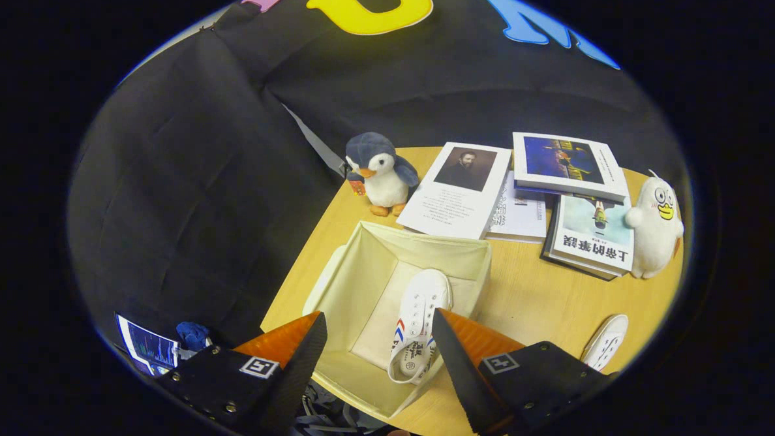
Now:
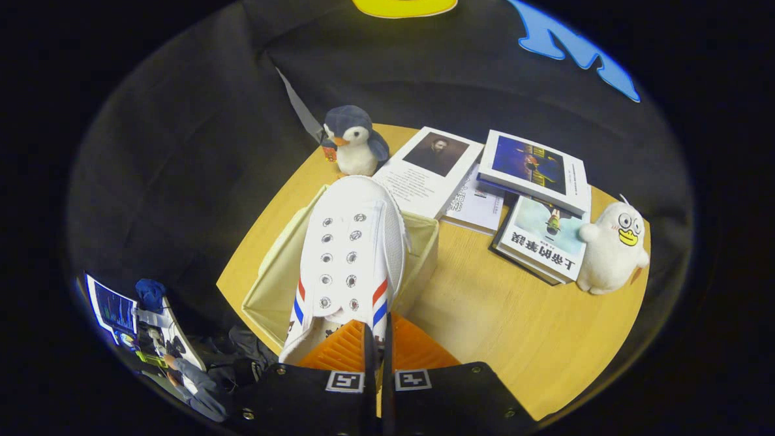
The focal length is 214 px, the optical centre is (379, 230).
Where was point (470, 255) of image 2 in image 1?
[522, 268]
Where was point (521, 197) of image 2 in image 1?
[563, 196]
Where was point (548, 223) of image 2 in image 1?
[595, 217]
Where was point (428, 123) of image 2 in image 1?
[450, 138]
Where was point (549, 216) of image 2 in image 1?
[594, 210]
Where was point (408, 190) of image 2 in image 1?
[446, 213]
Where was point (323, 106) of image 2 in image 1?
[340, 137]
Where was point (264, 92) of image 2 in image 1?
[277, 132]
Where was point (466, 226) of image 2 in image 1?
[513, 239]
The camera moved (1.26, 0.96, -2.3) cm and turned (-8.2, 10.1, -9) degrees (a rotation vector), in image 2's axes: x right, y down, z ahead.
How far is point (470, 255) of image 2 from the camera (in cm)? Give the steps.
In image 1: (522, 268)
Lens distortion: too large to triangulate
Depth by eye ≈ 40.1 cm
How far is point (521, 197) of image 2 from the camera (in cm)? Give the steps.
In image 1: (563, 196)
Lens distortion: too large to triangulate
Depth by eye ≈ 34.5 cm
